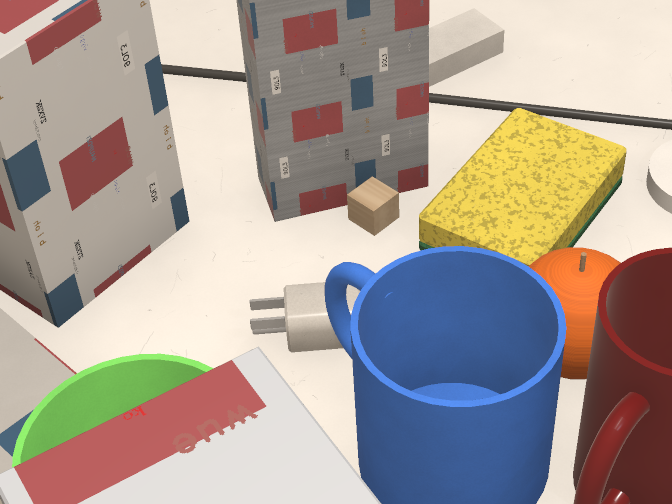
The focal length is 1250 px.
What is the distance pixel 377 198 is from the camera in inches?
25.78

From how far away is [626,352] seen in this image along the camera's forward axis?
454 mm

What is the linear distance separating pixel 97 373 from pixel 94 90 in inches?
5.79

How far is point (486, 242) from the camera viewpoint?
0.62 metres

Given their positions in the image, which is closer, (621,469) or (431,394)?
(621,469)

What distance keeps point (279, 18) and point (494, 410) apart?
22.2 cm

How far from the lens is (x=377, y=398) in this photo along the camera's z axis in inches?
19.15

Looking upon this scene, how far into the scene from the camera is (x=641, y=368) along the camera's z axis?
45.1 centimetres

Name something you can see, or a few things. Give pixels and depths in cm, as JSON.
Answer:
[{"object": "block", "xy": [462, 44], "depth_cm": 75.2}, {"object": "plug", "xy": [301, 317], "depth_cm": 59.1}, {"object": "cube", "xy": [373, 206], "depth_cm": 65.1}]

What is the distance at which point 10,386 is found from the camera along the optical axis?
0.56 m

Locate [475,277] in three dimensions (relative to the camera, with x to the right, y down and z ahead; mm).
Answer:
(60, 11, 533)

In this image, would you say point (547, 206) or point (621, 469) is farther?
point (547, 206)

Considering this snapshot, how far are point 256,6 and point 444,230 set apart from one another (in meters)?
0.15

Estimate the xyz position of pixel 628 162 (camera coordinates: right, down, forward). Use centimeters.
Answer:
(16.3, -5.0, 69.5)

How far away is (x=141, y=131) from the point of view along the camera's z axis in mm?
613

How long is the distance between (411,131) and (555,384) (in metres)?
0.21

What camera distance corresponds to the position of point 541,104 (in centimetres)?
73.5
